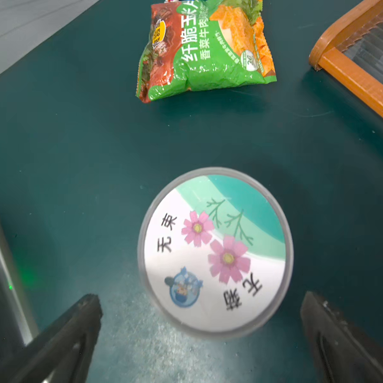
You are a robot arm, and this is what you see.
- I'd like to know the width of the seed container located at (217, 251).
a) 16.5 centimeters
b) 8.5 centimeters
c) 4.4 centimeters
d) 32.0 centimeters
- b)
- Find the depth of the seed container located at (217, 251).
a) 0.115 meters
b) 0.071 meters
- a)
